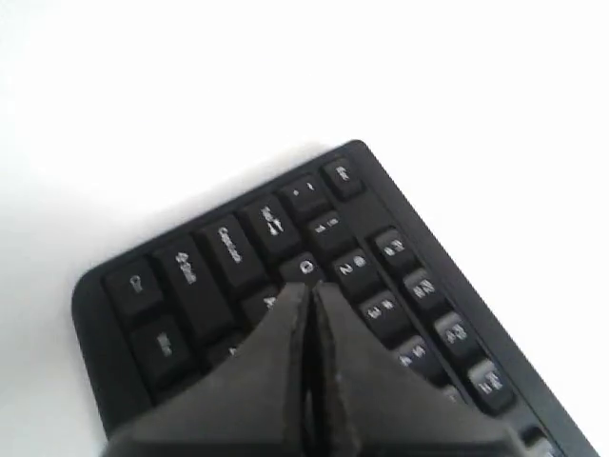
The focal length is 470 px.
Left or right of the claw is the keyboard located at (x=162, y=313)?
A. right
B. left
B.

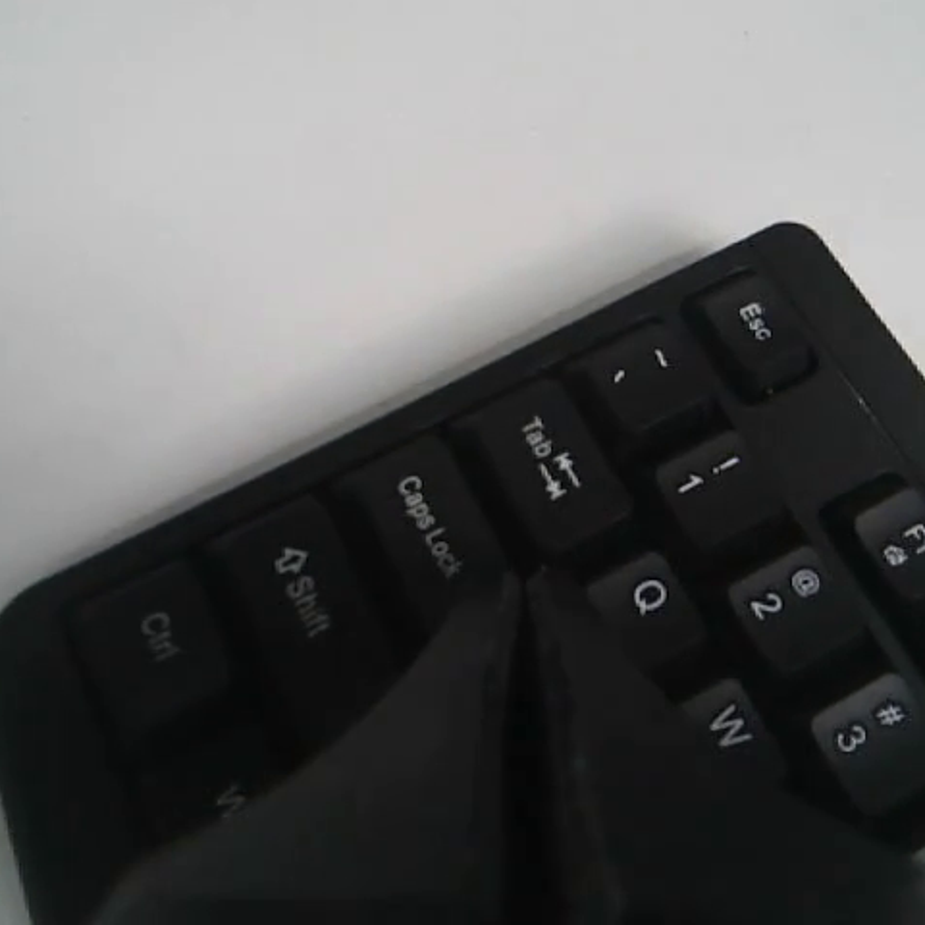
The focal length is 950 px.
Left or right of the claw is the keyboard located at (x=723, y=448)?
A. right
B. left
A.

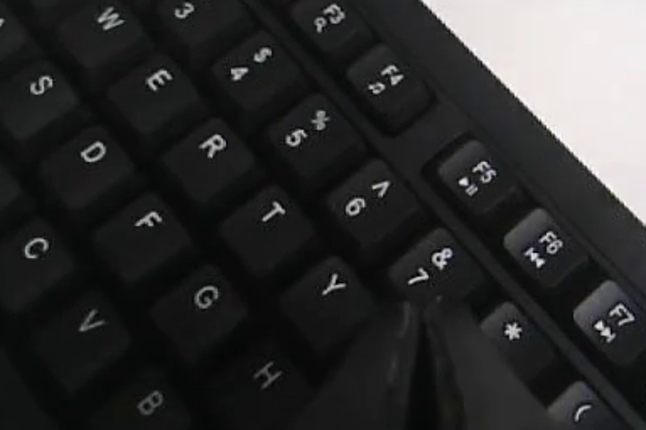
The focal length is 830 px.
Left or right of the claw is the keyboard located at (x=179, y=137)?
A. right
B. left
B.

